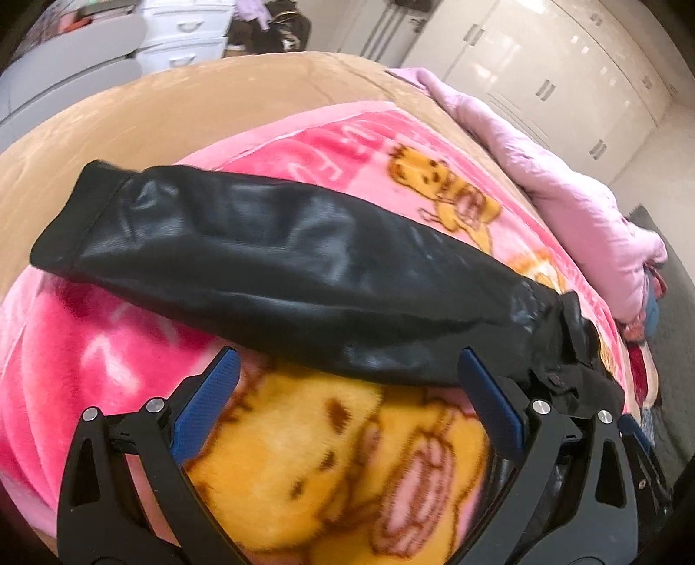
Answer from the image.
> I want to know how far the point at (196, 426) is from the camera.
I'd say 6.5 cm.
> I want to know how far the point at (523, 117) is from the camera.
I'd say 174.4 cm.
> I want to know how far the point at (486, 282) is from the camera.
I'd say 25.9 cm.
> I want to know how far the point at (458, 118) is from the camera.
I'd say 98.0 cm.
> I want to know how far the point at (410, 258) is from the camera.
I'd say 21.7 cm.
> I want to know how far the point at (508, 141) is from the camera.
I'd say 78.1 cm.
